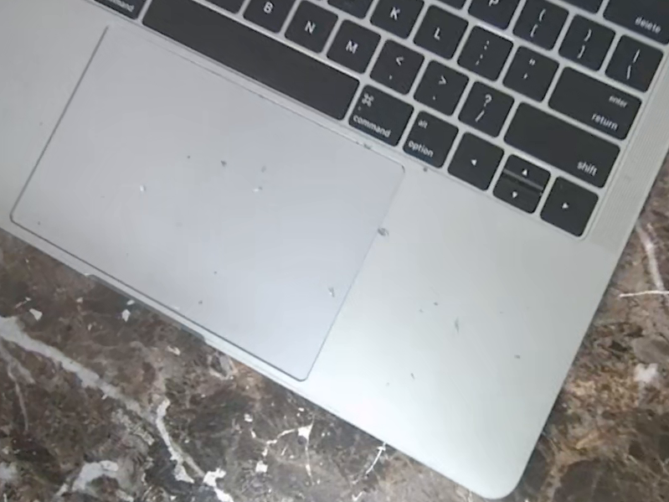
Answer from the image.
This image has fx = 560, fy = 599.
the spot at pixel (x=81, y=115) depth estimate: 26 centimetres.
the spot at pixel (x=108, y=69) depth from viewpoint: 26 centimetres.
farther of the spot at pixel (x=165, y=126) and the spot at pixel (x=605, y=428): The spot at pixel (x=165, y=126).
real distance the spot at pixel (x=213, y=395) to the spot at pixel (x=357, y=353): 6 centimetres.
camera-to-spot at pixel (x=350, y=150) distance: 23 centimetres.
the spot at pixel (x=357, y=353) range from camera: 21 centimetres.
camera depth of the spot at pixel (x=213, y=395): 23 centimetres.
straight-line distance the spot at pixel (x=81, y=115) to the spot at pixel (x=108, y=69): 2 centimetres.
